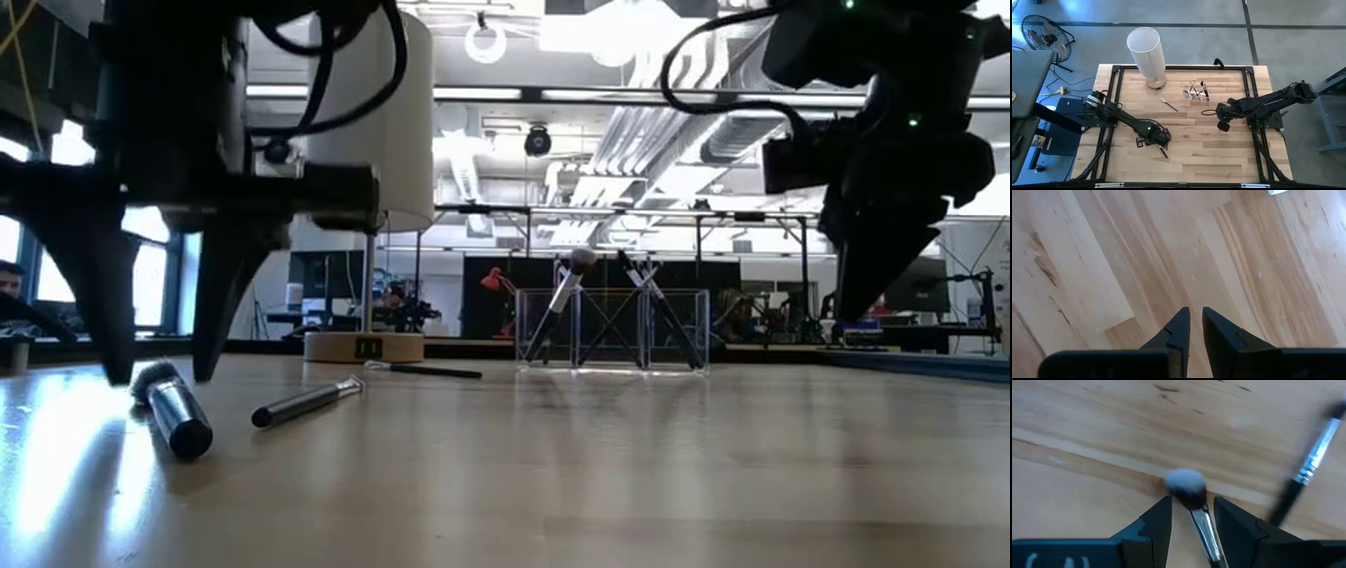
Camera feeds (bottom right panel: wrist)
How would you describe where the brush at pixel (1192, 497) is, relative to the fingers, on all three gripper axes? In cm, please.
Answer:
0 centimeters to the left, 1 centimeter up and 1 centimeter back
